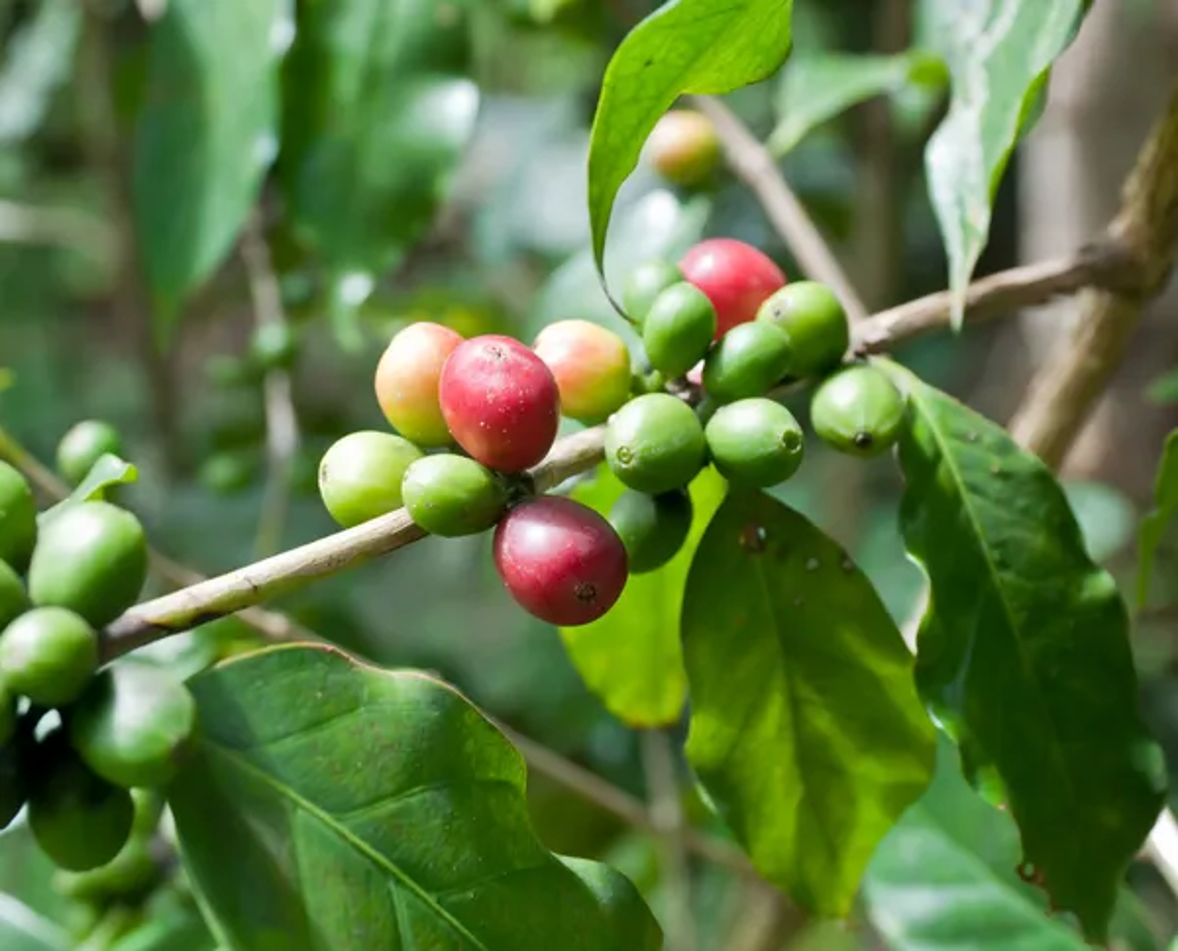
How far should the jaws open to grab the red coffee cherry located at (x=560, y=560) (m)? Best guess: 0.015 metres.
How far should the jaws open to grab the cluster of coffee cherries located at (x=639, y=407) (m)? Best guess: 0.029 metres.
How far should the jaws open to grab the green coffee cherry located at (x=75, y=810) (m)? Best guess: 0.014 metres.
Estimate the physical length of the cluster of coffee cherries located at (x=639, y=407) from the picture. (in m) That's around 0.063 metres.
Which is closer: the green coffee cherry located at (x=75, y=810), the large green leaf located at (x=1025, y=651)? It looks like the green coffee cherry is nearer.
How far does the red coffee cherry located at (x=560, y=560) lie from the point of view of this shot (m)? Maybe 0.180 metres.
